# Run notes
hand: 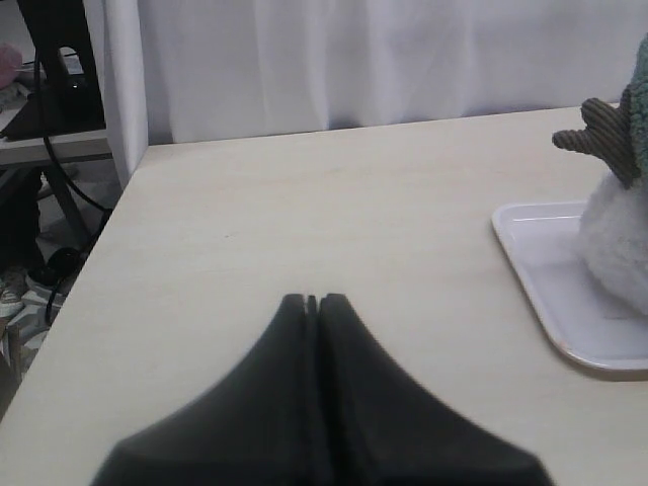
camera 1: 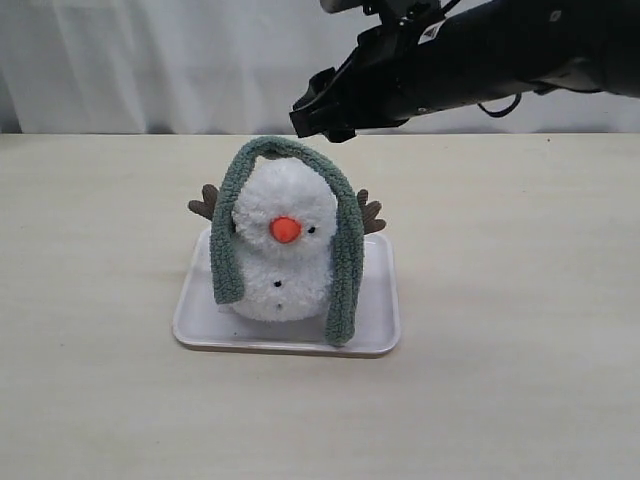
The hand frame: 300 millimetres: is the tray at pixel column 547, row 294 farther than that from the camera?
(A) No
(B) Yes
(B)
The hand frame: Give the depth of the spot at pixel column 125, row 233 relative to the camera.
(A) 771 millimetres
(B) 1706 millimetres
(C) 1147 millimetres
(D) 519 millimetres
(D)
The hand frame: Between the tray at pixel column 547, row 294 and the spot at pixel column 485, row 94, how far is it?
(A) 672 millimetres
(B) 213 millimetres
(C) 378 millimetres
(C)
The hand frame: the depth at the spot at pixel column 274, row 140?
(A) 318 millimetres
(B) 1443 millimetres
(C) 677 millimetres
(C)
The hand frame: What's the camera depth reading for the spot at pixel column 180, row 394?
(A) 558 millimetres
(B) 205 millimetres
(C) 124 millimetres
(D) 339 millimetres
(D)
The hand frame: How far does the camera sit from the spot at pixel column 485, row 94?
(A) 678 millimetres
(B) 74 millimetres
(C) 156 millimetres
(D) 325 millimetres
(A)
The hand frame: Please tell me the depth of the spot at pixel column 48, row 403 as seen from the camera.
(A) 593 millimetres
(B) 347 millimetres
(B)
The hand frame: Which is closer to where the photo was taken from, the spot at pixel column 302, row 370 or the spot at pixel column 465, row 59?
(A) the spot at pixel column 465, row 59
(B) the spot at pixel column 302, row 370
(B)
